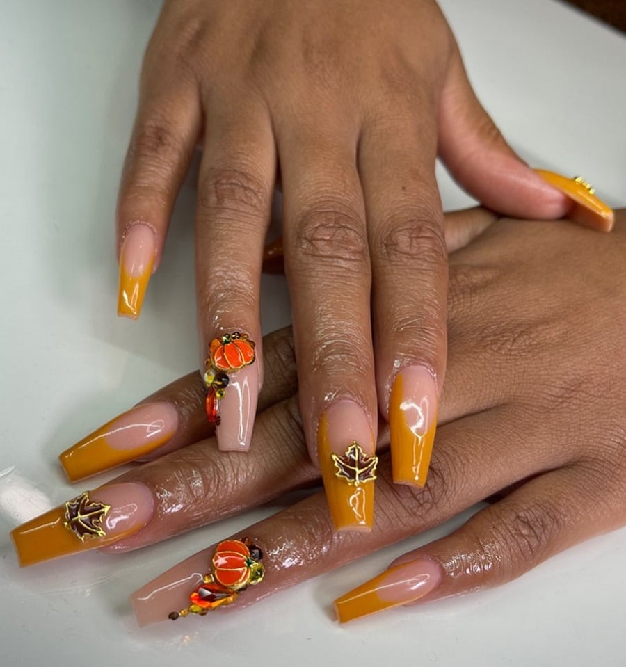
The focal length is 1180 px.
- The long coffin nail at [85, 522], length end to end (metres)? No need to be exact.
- 0.03 m.
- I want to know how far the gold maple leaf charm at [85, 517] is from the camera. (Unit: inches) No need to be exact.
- 9 in.
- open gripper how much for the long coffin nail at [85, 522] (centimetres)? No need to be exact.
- 1 cm.
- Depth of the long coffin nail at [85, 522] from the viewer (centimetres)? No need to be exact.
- 24 cm.
